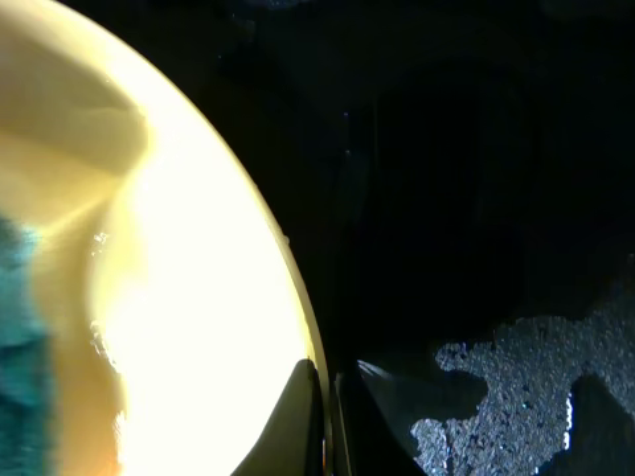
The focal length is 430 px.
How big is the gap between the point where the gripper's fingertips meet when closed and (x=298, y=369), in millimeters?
13

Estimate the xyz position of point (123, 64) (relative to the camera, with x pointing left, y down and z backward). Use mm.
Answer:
(45, -40, -98)

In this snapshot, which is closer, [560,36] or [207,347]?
[560,36]

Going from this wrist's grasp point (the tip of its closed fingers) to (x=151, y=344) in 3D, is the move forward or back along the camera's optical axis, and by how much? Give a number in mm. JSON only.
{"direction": "forward", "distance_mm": 25}

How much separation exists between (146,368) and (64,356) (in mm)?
26

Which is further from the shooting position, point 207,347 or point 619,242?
point 207,347

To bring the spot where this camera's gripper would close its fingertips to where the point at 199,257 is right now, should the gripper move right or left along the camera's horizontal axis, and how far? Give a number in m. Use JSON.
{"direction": "left", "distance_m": 0.029}

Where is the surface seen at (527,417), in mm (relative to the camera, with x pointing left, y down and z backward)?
(-51, 44, -105)

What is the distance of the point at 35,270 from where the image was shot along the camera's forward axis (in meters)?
0.121

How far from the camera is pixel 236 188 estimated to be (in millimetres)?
101

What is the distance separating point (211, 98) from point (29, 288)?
0.256 ft

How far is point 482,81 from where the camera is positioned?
0.291 feet

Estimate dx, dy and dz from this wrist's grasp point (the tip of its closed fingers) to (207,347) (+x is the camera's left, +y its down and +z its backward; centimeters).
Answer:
(2.9, -0.5, -2.0)

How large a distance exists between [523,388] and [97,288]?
115 mm

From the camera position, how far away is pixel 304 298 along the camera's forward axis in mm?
103

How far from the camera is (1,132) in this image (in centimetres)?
11.2

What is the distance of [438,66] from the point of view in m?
0.090

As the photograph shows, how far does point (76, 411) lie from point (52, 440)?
0.034 ft

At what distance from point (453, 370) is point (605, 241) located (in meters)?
0.045

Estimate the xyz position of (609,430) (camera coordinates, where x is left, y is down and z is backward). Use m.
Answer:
(-0.069, 0.046, -0.102)

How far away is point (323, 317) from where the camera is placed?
108 mm

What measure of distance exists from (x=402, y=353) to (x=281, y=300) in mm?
33

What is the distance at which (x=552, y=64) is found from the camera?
8.6 centimetres

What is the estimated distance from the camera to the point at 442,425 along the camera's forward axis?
0.358 ft
